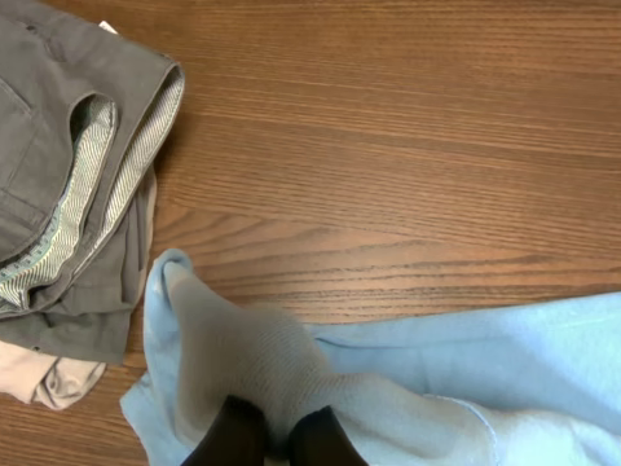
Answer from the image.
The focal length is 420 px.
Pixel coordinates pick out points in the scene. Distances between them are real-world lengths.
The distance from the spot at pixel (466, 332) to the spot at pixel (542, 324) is 6.4 cm.
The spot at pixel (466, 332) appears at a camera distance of 34.8 cm.
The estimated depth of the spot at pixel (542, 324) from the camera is 35.4 cm.
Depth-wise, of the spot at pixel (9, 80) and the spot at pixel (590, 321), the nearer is the spot at pixel (9, 80).
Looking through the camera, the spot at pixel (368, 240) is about 36.0 cm away.
